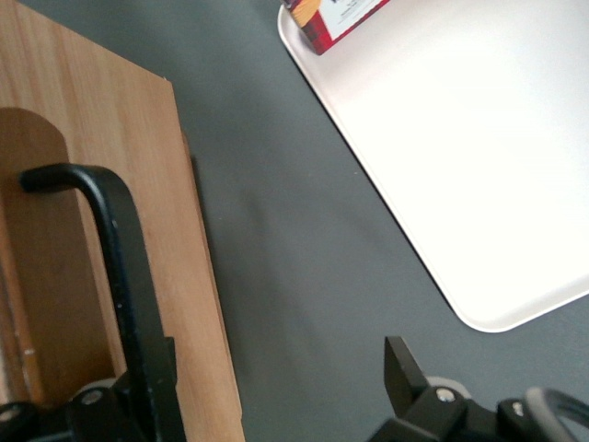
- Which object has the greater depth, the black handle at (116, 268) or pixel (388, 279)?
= pixel (388, 279)
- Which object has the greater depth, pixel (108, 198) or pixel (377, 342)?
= pixel (377, 342)
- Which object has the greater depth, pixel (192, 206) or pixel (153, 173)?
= pixel (192, 206)
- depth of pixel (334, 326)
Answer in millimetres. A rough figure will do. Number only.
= 383
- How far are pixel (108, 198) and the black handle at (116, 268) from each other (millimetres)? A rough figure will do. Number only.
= 23
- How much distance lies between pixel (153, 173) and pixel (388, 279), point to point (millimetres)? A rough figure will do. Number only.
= 250
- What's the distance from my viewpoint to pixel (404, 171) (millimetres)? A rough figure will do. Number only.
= 346
